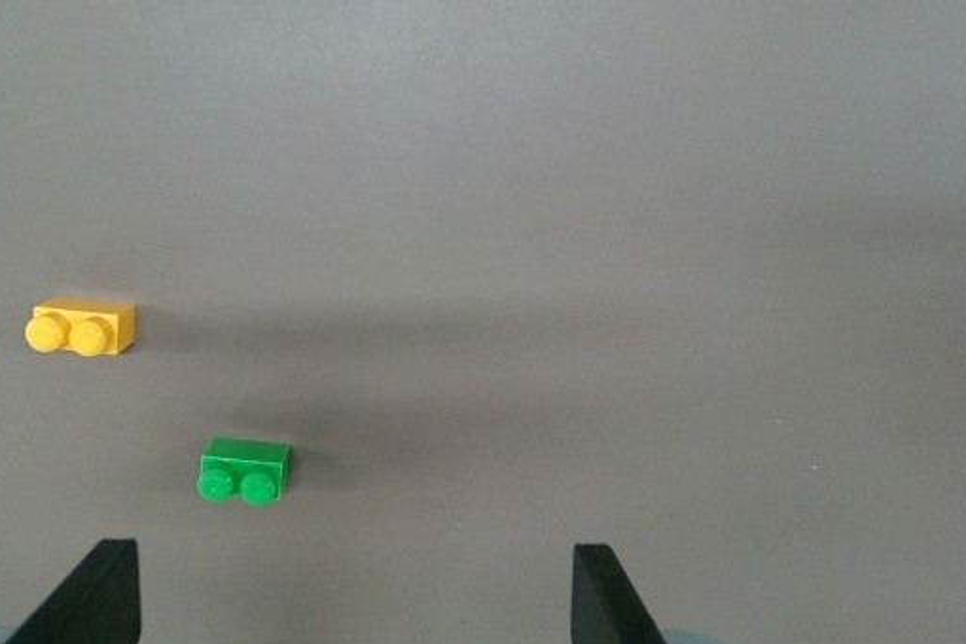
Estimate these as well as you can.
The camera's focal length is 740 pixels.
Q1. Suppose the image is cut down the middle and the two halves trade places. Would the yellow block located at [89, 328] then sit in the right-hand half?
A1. Yes.

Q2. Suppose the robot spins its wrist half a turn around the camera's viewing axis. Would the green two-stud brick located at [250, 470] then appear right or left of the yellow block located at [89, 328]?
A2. Left.

